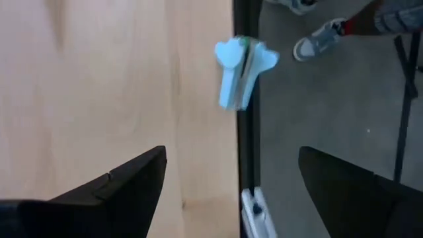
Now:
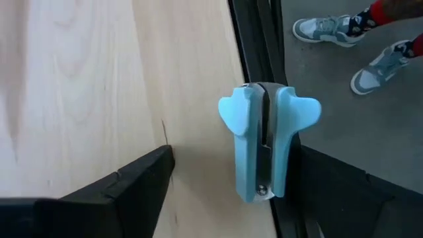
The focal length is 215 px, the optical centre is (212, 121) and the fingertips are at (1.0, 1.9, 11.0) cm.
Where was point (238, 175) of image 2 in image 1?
[223, 92]
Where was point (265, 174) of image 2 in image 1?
[238, 96]
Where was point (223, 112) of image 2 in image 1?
[220, 54]
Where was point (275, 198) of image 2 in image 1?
[241, 110]
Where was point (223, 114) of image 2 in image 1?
[220, 55]
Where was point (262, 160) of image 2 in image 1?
[238, 87]
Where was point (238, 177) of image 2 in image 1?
[222, 94]
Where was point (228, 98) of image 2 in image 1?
[224, 45]
